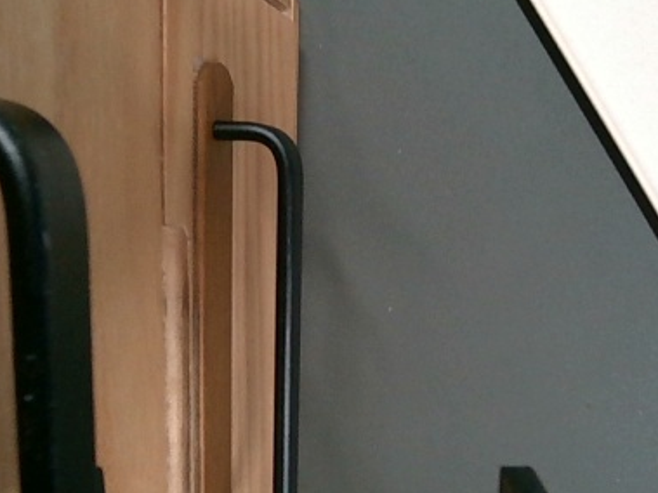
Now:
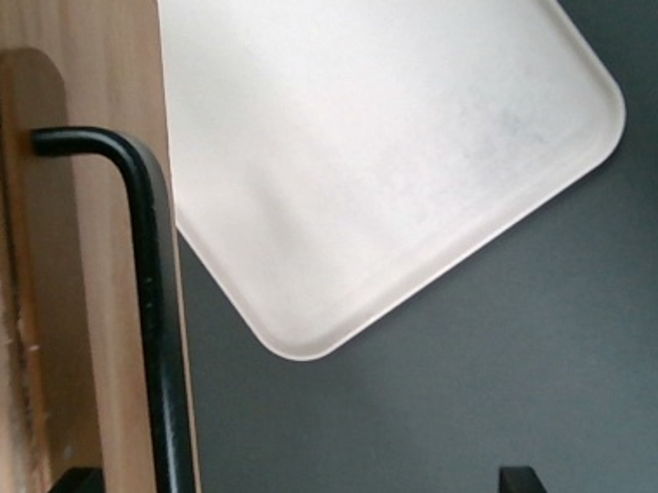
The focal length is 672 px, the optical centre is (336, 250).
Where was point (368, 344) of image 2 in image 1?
out of view
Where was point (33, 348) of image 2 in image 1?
moved
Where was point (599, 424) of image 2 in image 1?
out of view
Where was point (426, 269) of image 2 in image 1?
out of view
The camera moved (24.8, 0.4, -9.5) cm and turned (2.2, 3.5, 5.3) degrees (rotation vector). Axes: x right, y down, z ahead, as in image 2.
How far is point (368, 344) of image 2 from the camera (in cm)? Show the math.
In image 1: out of view, so can't triangulate
Depth ≈ 44.4 cm
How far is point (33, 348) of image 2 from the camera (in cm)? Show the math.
In image 1: it moved, so can't triangulate
Depth ≈ 15.1 cm
